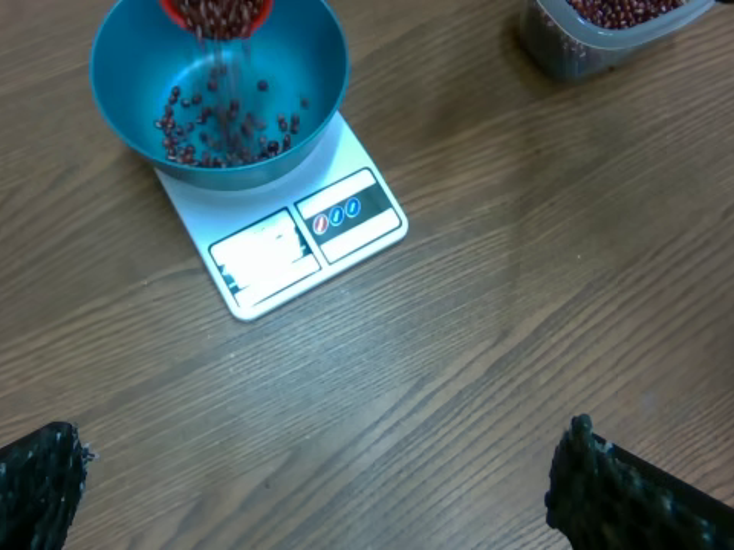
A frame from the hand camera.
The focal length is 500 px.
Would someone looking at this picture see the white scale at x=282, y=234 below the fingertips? No.
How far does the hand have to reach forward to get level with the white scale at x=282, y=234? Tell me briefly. 279mm forward.
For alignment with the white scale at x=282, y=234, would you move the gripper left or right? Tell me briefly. Going by the photo, left.
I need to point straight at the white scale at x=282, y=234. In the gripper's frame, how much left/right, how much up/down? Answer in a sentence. The gripper should go 33mm left and 65mm down.
